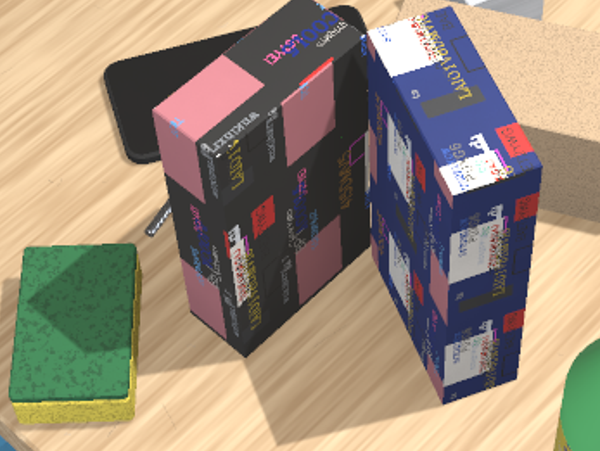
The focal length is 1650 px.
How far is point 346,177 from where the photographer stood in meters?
0.804

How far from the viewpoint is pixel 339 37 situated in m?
0.736

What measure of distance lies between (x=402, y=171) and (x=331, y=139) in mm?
43

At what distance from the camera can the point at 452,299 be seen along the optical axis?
0.737 m

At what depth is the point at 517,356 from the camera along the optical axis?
0.803m

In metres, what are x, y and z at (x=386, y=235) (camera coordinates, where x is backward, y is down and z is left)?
(-0.818, 0.005, -0.043)

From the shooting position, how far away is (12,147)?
0.923 meters

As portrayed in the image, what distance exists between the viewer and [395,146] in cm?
74.1

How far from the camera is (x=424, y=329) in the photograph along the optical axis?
2.628 ft

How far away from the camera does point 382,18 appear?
96.6cm

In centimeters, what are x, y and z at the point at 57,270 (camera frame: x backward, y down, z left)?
(-83.9, 2.3, 12.3)
